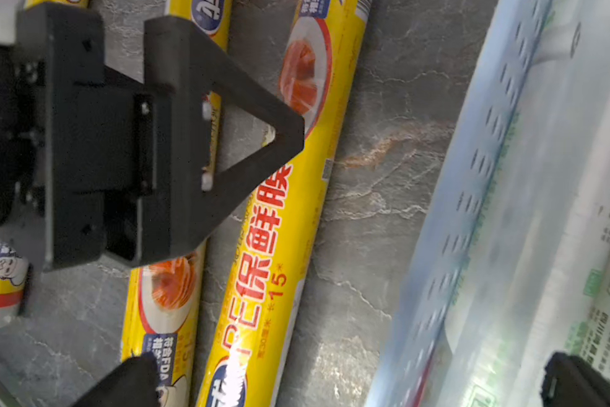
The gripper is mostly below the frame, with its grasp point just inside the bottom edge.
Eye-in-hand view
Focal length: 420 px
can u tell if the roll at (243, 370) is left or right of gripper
left

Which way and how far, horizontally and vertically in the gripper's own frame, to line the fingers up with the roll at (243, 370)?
left by 5.1 cm, down by 9.4 cm

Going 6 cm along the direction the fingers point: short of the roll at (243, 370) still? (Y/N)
Y

